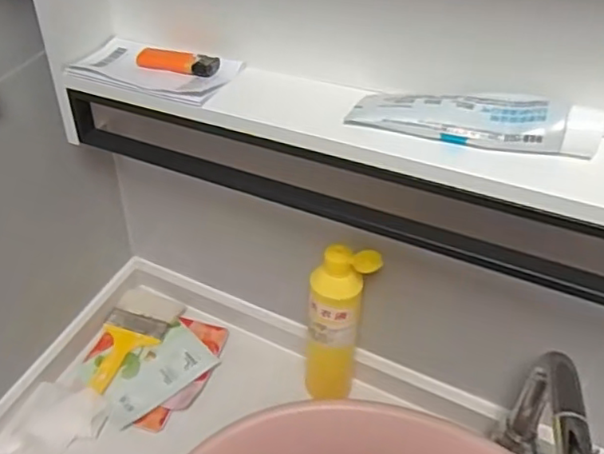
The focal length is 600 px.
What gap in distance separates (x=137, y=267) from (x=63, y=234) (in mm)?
169

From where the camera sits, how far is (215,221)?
0.848 metres

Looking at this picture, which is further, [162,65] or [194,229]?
[194,229]

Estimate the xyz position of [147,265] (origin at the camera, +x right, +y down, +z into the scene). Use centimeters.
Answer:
(-23.4, 5.9, 88.5)

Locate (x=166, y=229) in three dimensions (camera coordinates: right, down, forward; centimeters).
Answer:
(-19.8, 0.4, 85.7)

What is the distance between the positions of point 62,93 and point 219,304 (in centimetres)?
41.1

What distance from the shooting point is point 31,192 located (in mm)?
651

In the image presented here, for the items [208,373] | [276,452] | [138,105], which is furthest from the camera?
[208,373]

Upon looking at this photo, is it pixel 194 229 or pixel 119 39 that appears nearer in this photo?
pixel 119 39

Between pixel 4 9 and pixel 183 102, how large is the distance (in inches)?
7.64

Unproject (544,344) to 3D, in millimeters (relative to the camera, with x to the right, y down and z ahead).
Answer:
(282, 138, 830)

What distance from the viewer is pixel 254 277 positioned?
2.931 feet

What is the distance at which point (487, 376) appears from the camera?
0.851m

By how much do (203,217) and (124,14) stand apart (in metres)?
0.328

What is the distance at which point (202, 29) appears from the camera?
60.1cm

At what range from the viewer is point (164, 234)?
86.0 cm

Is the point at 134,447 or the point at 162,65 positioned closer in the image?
the point at 162,65

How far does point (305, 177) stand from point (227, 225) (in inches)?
7.81

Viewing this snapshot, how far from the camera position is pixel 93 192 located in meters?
0.739

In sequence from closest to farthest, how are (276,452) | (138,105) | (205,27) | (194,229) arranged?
(138,105) → (205,27) → (276,452) → (194,229)

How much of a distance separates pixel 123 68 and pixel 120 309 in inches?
15.72

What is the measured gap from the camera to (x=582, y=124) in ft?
1.470

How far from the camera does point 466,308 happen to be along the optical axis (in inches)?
34.16
